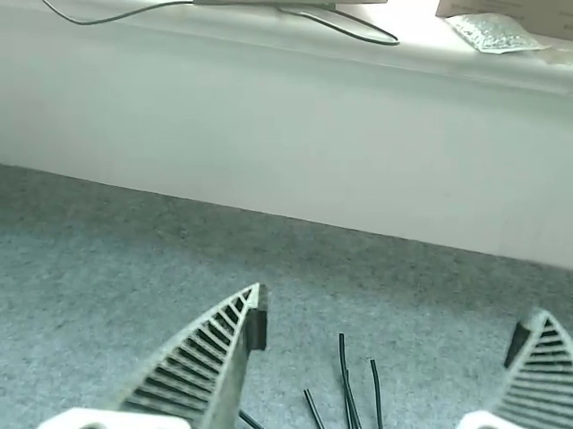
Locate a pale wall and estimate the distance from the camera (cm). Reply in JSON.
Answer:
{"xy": [286, 134], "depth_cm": 47.4}

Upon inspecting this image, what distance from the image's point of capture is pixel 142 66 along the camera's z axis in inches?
17.78

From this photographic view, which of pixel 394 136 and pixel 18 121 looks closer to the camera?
pixel 394 136

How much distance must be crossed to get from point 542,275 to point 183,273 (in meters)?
0.45

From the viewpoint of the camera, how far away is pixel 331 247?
1.738 feet

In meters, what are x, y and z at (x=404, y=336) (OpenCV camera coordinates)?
(0.116, 0.133, 0.441)

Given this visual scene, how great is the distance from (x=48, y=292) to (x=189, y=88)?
10.88 inches

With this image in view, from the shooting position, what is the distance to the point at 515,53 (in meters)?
0.34

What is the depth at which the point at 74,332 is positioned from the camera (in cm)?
41.7

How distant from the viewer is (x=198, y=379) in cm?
8.9

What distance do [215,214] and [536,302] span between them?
42.0 cm

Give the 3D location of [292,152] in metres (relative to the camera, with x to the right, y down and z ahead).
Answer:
(-0.007, -0.076, 0.489)

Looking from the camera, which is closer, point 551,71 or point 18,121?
point 551,71

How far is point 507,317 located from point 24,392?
50.4cm

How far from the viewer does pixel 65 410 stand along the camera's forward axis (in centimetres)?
36.2

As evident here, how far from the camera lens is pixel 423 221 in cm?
51.8

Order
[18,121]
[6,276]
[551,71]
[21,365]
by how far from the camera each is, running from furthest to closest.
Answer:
[18,121] → [6,276] → [21,365] → [551,71]

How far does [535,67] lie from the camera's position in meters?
0.34
